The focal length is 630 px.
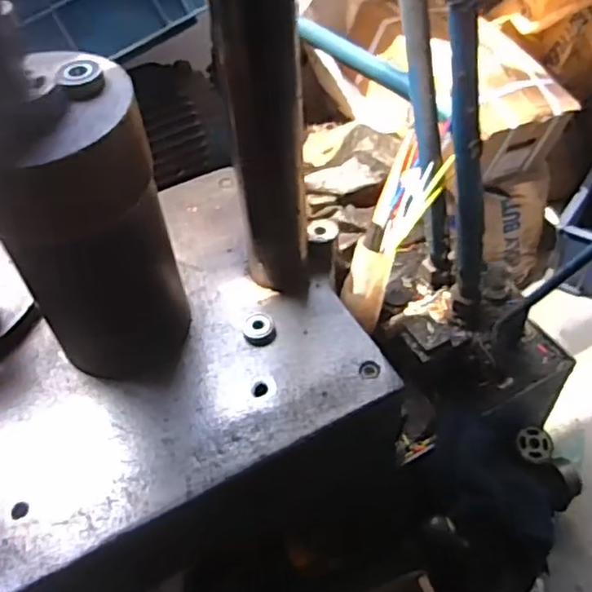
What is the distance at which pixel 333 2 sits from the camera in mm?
1122

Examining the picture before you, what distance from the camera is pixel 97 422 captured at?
56.7 centimetres

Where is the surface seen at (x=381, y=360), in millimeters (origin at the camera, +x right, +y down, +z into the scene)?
(81, 61, 596)

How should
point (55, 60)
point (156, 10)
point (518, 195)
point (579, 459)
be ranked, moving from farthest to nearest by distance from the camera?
point (518, 195)
point (579, 459)
point (156, 10)
point (55, 60)

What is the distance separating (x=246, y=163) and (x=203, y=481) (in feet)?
0.89

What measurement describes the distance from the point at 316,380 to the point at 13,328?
0.30m

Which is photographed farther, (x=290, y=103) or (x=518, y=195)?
(x=518, y=195)

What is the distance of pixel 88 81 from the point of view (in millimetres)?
449

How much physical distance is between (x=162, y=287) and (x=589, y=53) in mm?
912

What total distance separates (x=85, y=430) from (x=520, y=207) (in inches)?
33.12

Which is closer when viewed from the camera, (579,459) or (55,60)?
(55,60)

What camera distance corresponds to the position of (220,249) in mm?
699

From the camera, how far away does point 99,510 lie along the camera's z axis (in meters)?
0.51

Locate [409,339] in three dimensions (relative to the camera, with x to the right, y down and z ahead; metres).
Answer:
(0.130, 0.050, 0.716)

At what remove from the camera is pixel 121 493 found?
0.52m

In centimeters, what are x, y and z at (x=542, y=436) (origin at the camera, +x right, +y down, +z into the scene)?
(32.2, 18.4, 81.8)

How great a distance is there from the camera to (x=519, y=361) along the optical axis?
0.79 metres

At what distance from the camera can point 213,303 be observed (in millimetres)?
650

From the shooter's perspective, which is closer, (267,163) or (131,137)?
(131,137)

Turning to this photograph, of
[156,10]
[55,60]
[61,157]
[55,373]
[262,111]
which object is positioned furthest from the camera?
[156,10]

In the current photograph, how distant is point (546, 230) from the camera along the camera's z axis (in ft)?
3.97

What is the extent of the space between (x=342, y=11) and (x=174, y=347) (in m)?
0.80

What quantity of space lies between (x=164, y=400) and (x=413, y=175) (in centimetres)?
34.0
